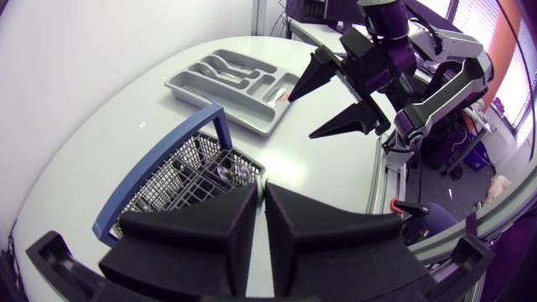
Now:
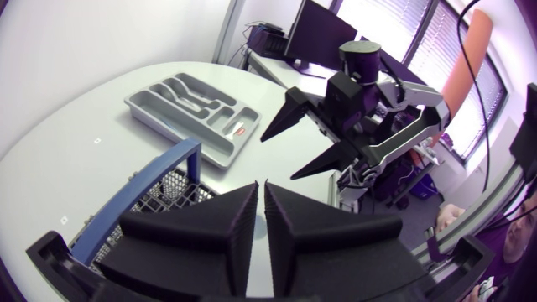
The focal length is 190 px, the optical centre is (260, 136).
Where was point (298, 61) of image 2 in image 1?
[340, 24]
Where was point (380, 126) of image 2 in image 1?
[429, 85]
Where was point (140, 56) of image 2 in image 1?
[177, 42]
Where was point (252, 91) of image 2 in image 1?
[293, 57]
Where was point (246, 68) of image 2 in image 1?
[289, 36]
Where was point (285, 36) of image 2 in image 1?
[322, 0]
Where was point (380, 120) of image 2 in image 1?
[429, 79]
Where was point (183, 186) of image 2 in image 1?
[216, 152]
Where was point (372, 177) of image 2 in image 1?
[419, 139]
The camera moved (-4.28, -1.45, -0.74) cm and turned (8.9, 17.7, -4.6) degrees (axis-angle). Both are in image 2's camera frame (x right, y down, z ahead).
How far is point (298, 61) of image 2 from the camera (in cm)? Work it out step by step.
Match in image 1: (340, 24)
Lens distortion: too large to triangulate
Depth by eye ≈ 157.9 cm
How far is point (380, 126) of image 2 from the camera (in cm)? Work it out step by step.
Match in image 1: (429, 85)
Lens distortion: too large to triangulate
Depth by eye ≈ 94.1 cm
